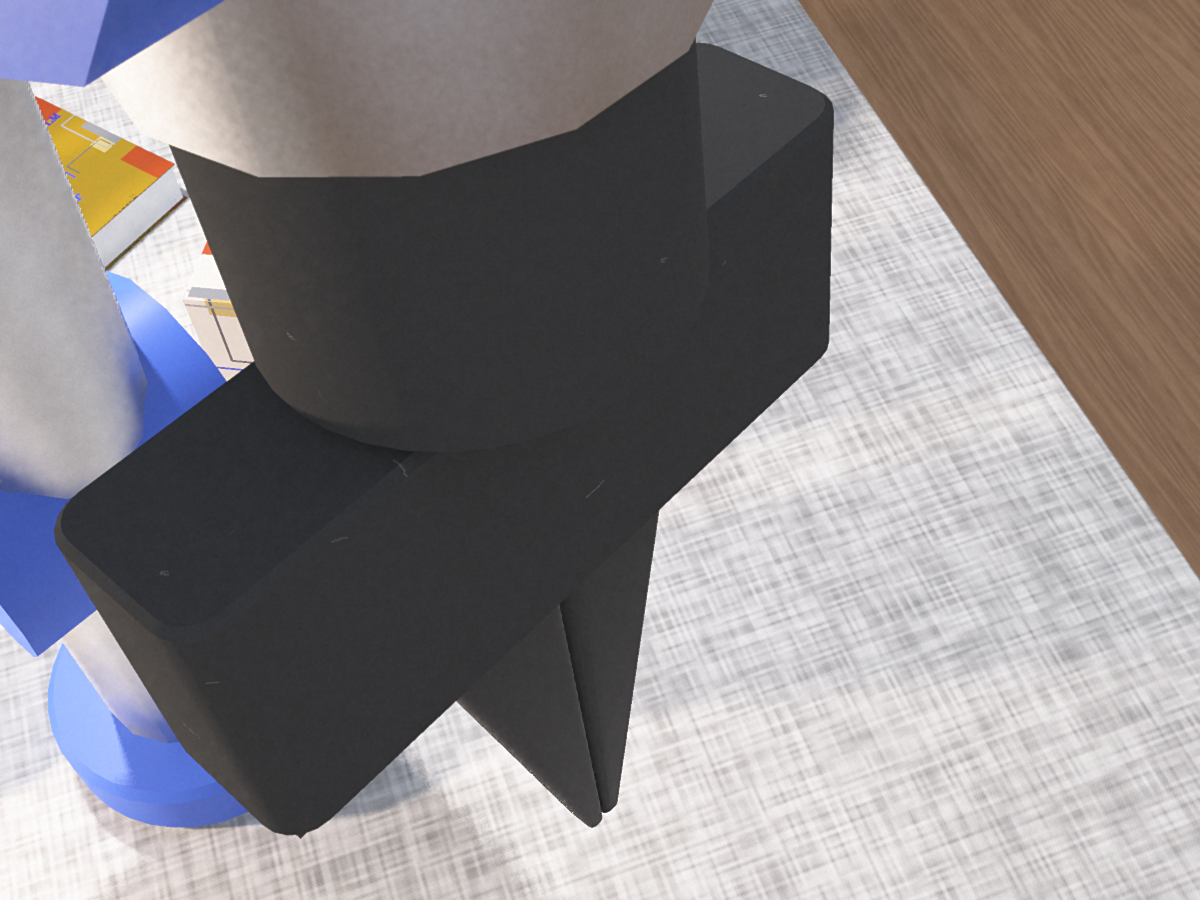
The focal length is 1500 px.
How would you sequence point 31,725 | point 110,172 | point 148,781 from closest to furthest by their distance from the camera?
point 148,781 → point 31,725 → point 110,172

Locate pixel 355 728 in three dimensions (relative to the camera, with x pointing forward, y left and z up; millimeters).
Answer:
(219, 36, -40)

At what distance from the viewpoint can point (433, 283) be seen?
173mm

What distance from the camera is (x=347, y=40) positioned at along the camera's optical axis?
143mm

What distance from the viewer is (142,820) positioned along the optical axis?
684mm

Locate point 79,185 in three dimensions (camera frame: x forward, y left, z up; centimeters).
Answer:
(90.0, 31.1, 15.8)

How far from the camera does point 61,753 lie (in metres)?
0.713

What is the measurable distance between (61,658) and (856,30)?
1.925 m

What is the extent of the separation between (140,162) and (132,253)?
0.056 metres

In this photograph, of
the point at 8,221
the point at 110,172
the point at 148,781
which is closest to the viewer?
the point at 8,221

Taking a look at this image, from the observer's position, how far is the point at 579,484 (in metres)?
0.233

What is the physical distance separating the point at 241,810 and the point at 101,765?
2.56 inches

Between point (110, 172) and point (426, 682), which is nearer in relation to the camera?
point (426, 682)

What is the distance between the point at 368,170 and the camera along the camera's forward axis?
0.155 metres

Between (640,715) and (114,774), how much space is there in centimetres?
23.9

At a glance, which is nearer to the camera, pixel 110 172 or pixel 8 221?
pixel 8 221

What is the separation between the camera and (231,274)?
18.8 cm

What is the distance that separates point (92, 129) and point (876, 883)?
0.642 meters

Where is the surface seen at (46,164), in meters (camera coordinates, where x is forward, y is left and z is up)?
(0.430, 0.158, 0.082)

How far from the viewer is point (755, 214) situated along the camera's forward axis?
0.768ft

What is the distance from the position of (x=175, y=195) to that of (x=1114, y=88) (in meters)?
1.717

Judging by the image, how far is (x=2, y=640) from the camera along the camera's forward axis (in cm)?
75.1

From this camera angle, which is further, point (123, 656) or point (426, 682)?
point (123, 656)
